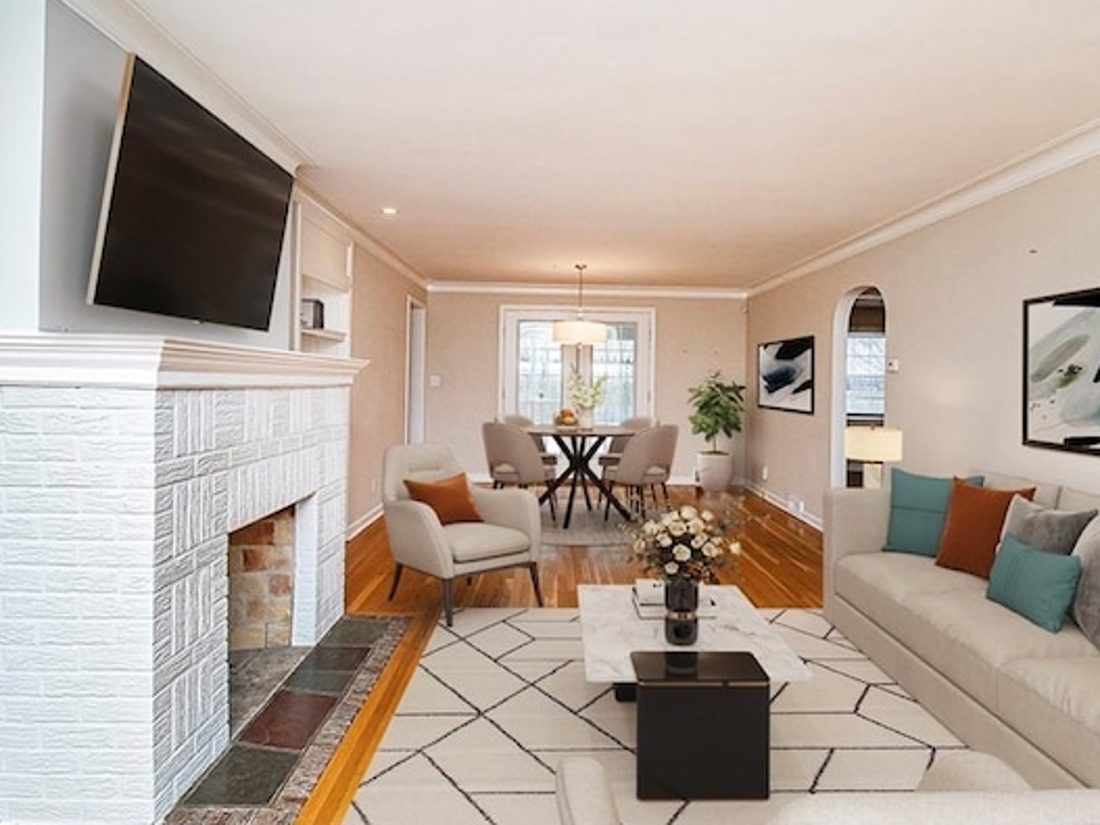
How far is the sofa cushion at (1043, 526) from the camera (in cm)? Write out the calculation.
Opposite edges: (1005, 520), (1083, 532)
True size ≈ 31.3 cm
Size in pixels = √((1083 - 1005)² + (532 - 520)²) = 79 px
Focal length ≈ 770 px
Distance = focal length × true size / size in pixels = 770 × 31.3 / 79 = 305.1 cm
